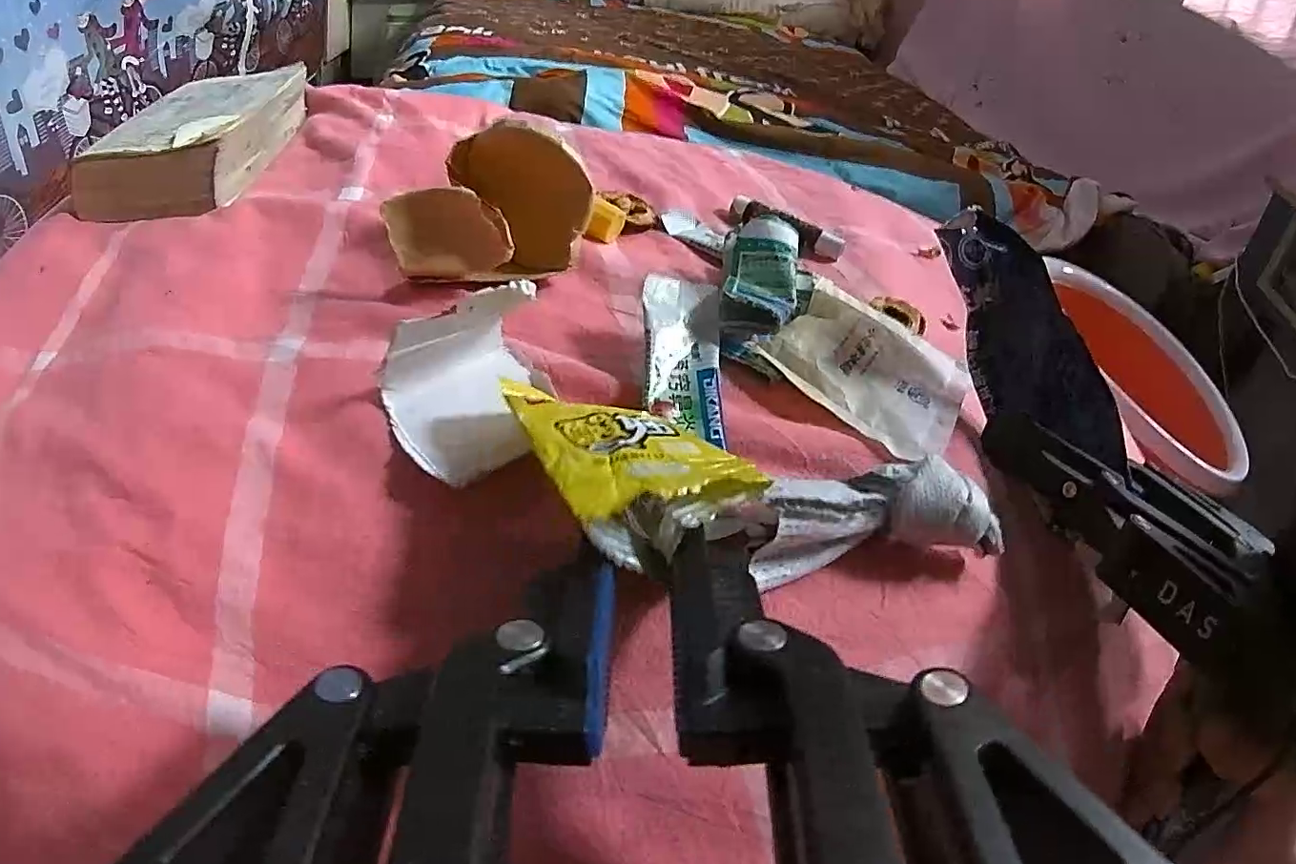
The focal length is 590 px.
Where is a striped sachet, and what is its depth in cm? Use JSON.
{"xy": [684, 372], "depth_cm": 15.7}
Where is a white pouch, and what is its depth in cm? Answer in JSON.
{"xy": [870, 362], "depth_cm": 18.0}
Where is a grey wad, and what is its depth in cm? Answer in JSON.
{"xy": [927, 501], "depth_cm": 12.5}
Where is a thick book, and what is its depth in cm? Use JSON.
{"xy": [193, 153], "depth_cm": 17.5}
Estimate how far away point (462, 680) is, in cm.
6.7
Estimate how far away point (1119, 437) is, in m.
0.14
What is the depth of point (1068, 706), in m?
0.11
